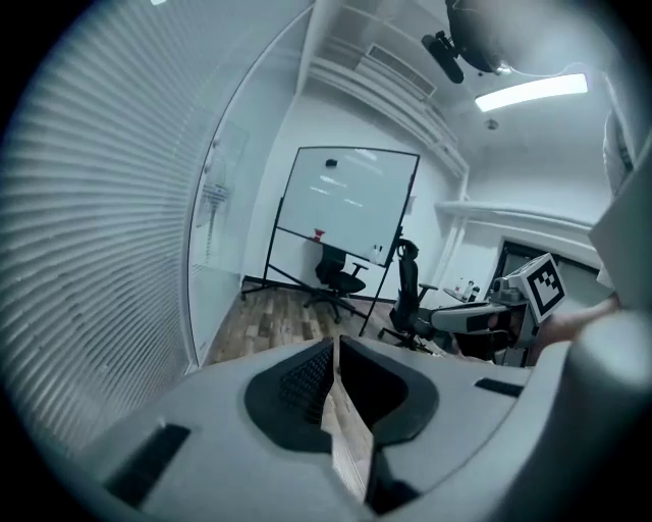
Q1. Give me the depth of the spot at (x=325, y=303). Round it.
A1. 2.0 meters

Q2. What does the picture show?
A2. It shows a wide-angle gripper-camera view of a room with a whiteboard, black office chairs and a hand beside a marker cube.

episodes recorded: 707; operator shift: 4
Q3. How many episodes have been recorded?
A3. 707 episodes

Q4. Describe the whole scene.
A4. A fisheye view shows an office-like room with a whiteboard on a stand, black office chairs and a wood-look floor. A pale gripper with dark jaws fills the bottom of the view, and a hand is visible at the right near a cube with a black-and-white marker. Ribbed, translucent-looking panelling curves along the left, and a bright light hangs overhead.

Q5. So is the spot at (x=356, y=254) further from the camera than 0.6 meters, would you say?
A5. yes

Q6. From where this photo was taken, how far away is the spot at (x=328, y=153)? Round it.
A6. 1.3 meters

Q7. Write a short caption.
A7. A gripper's fisheye view of a room with a whiteboard and office chairs.

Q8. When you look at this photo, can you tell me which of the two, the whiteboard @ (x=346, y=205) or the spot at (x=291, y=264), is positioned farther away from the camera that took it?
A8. the spot at (x=291, y=264)

